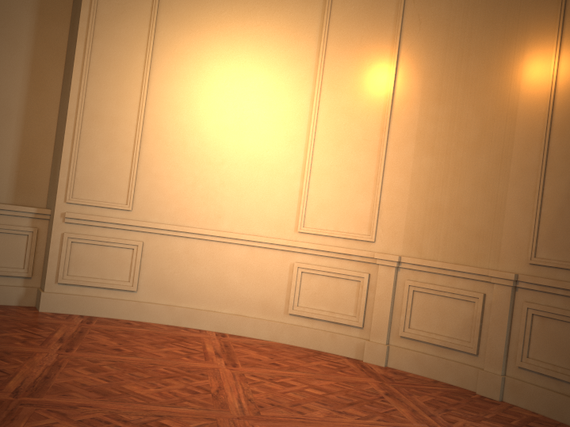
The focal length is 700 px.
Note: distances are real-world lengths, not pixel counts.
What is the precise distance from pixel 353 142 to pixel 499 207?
141 cm

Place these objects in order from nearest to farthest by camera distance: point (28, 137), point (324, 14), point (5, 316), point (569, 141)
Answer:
point (569, 141) → point (5, 316) → point (324, 14) → point (28, 137)

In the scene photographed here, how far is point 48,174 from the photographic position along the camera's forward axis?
21.8ft

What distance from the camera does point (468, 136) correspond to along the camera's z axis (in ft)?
17.5

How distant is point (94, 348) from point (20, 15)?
11.0 feet

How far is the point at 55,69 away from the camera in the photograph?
6617 mm

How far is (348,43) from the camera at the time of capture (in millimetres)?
6010

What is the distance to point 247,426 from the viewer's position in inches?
140

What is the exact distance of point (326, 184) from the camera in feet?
19.7

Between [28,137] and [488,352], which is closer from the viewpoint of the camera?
[488,352]

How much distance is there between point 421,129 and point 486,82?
2.05 ft

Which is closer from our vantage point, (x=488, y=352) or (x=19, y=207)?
(x=488, y=352)

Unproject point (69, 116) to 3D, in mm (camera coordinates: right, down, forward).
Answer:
(-1892, -856, 6176)

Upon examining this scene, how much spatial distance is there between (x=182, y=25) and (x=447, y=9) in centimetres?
234

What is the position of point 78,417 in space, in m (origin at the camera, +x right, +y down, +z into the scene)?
(-0.98, 0.97, 3.36)

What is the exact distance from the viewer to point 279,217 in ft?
20.2

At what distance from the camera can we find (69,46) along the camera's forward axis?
21.5 ft

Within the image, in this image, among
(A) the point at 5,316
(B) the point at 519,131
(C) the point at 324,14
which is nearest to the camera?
(B) the point at 519,131

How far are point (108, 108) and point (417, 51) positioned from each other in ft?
8.96

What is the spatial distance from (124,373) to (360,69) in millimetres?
3186

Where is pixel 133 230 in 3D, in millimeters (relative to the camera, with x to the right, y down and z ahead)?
(-1353, 149, 6292)

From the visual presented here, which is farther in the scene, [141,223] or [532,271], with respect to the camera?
[141,223]

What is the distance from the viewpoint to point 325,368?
5.21 metres
